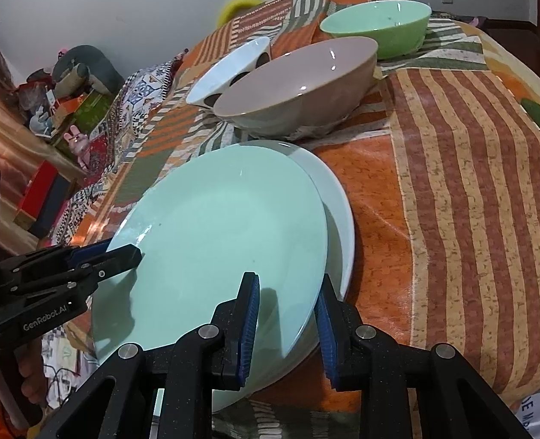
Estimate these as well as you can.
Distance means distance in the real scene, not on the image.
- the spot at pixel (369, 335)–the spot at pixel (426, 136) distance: 5.7 in
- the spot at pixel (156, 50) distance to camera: 52.2 in
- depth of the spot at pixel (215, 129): 12.1 in
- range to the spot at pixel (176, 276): 6.7 in
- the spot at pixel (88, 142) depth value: 34.8 in
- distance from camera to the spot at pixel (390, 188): 6.1 in
